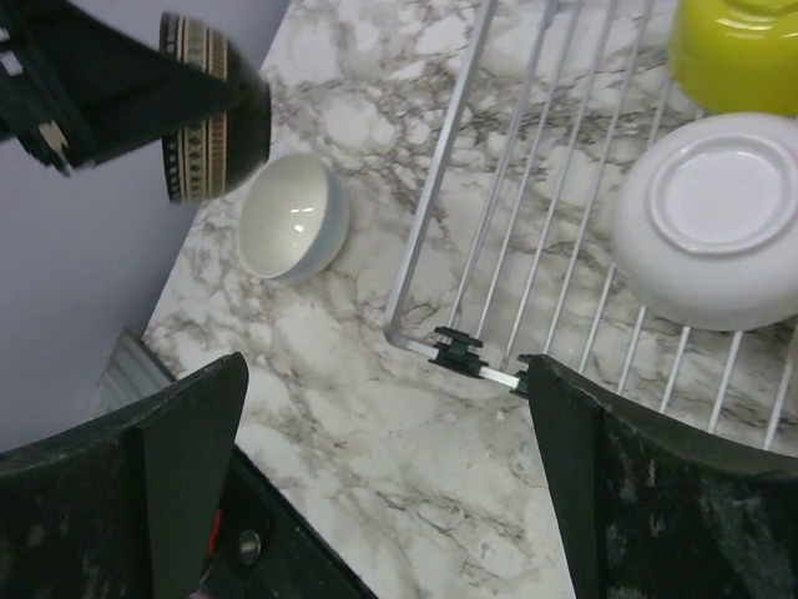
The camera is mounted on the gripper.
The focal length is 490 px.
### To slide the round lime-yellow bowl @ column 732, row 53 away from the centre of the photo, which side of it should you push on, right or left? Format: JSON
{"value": "left"}

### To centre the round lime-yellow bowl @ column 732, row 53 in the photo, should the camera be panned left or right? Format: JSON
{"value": "right"}

